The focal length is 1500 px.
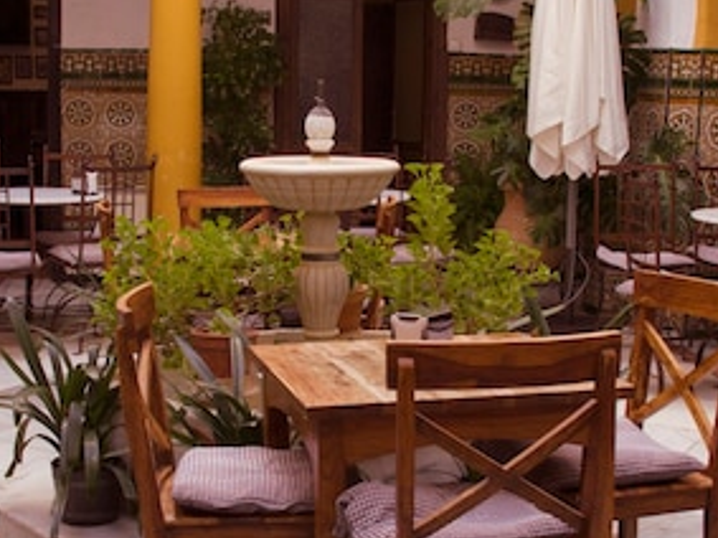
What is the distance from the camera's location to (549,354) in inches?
118

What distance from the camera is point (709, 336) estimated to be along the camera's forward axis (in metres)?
8.06

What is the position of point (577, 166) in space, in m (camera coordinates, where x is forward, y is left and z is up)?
(7.62, -1.10, 0.52)

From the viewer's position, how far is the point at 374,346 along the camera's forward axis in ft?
13.3

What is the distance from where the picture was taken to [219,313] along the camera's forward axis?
4.80 m

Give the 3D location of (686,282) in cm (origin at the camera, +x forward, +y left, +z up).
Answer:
(401, -87, -4)

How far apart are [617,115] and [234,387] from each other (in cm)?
388

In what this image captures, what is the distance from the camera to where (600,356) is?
3052mm

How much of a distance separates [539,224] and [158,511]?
6385 mm

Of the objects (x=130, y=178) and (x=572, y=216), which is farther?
(x=130, y=178)

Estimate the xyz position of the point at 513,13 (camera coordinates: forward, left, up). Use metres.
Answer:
(11.14, -1.14, 1.88)

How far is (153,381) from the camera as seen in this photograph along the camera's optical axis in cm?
382

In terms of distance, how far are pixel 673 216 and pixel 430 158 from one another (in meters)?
3.16

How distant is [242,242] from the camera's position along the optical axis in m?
5.24

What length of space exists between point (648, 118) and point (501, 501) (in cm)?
629

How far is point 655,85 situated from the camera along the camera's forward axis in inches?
364

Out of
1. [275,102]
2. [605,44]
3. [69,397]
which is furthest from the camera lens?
[275,102]

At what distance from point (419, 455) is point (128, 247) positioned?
119 centimetres

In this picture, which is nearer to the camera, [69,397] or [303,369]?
[303,369]

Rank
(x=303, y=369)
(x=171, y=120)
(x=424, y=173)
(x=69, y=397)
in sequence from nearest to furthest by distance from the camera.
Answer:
(x=303, y=369), (x=69, y=397), (x=424, y=173), (x=171, y=120)

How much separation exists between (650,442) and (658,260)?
3.55 m

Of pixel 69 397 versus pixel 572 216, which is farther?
pixel 572 216

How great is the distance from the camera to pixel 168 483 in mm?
3607
